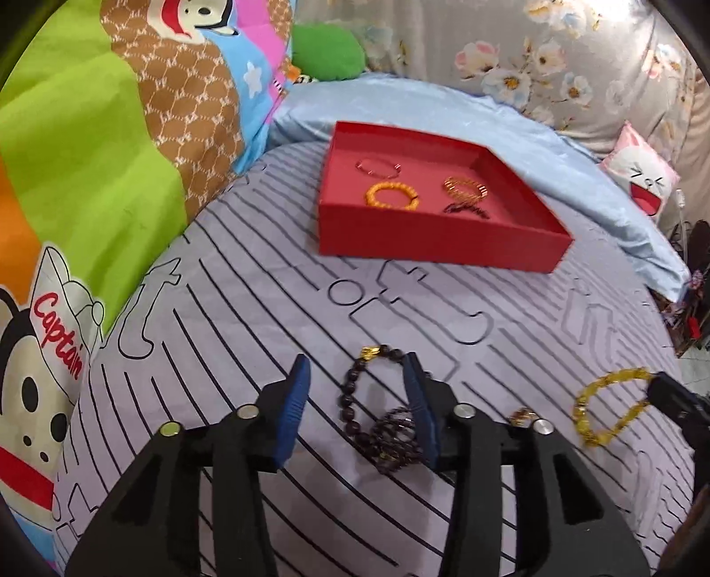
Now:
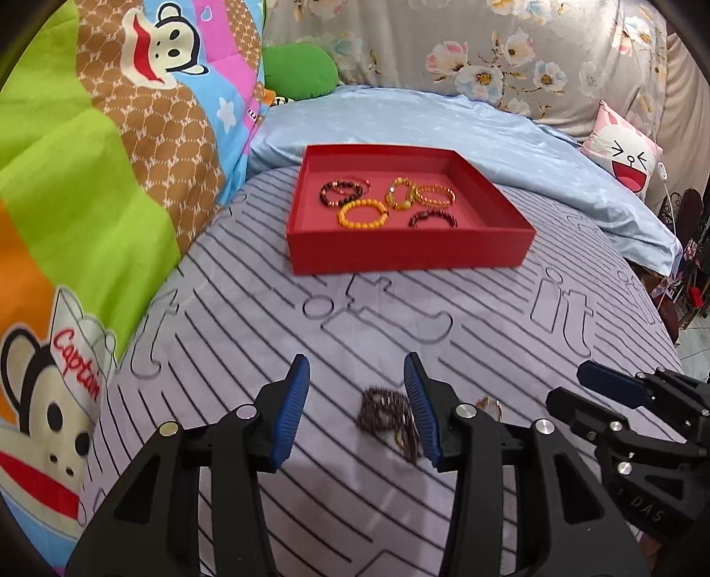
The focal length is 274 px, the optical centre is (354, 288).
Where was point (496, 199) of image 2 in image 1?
[529, 200]
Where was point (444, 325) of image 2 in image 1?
[483, 326]
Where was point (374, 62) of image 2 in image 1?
[403, 53]
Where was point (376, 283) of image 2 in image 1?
[411, 273]
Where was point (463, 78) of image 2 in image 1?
[491, 80]
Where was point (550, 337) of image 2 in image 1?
[580, 349]
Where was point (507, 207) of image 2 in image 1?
[541, 210]
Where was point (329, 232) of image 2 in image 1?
[363, 209]
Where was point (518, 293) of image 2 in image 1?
[551, 300]
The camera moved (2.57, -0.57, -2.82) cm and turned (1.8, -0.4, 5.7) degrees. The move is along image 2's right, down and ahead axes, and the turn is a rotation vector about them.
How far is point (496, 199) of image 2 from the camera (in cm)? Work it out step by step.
Match in image 1: (529, 200)
Lens distortion: too large to triangulate
Depth: about 29.3 cm
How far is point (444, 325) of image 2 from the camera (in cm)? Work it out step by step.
Match in image 1: (483, 326)
Lens distortion: too large to triangulate
Depth: about 21.1 cm
